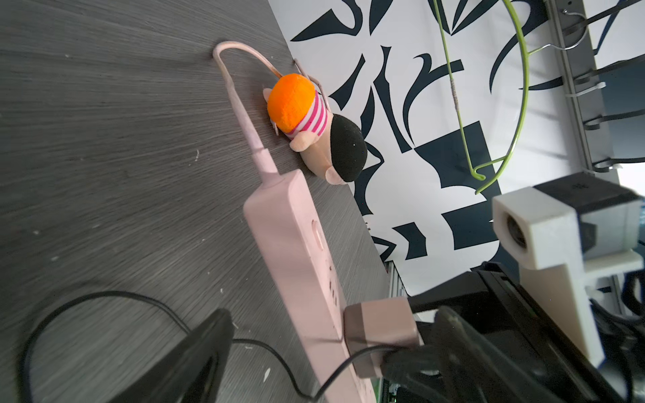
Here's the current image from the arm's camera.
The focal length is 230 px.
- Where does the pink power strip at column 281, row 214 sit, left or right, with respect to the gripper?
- The answer is left.
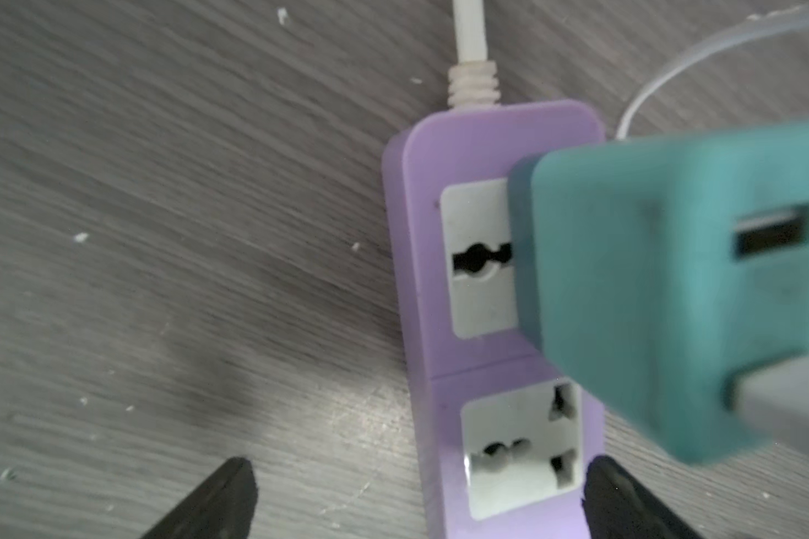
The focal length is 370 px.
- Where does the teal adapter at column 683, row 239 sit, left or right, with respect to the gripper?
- The answer is right.
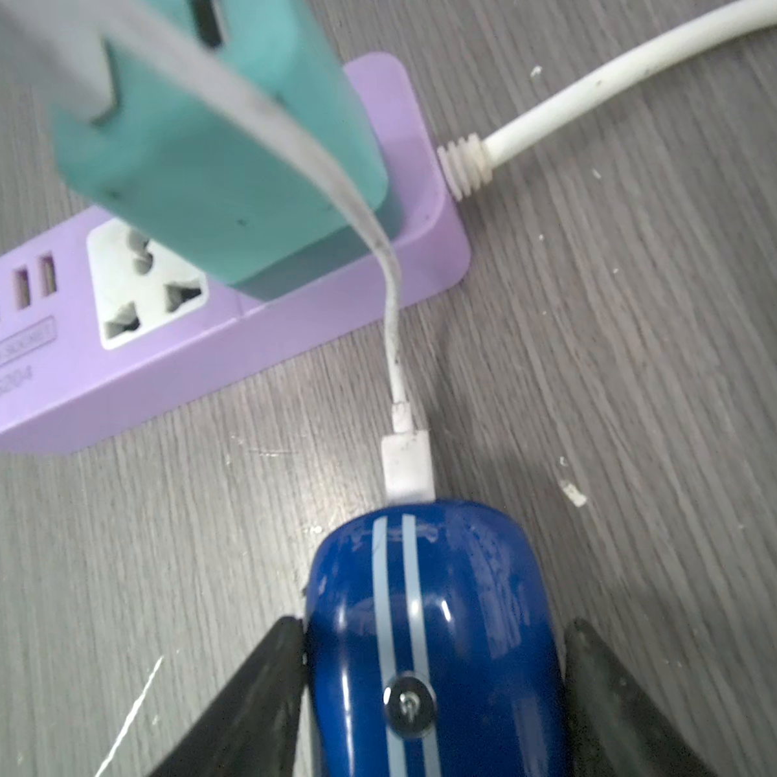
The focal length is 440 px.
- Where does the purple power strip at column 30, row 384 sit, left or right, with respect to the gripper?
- The answer is left.
